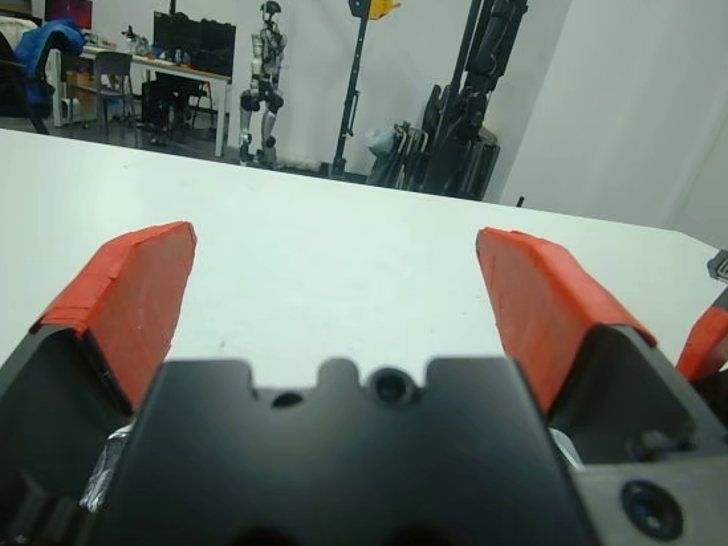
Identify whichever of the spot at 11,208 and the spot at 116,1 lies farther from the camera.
The spot at 116,1 is farther.
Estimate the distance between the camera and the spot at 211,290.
Maybe 299 millimetres.
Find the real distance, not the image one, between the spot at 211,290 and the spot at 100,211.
Roughly 172 millimetres.
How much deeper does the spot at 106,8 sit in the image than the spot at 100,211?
I'd say 2738 millimetres.
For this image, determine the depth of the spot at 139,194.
431 millimetres, roughly.
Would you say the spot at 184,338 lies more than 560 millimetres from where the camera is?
No
